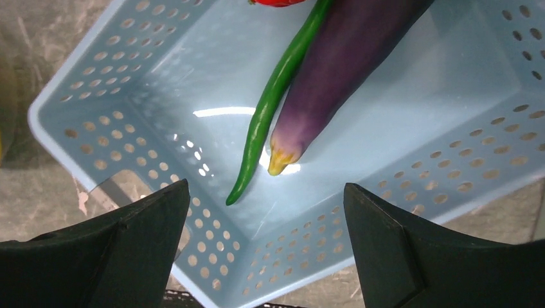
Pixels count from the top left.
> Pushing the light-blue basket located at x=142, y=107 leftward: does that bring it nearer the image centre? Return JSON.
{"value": "no"}
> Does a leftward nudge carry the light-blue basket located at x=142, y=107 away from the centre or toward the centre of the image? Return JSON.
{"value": "away from the centre"}
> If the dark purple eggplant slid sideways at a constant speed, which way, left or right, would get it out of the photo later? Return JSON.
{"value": "left"}
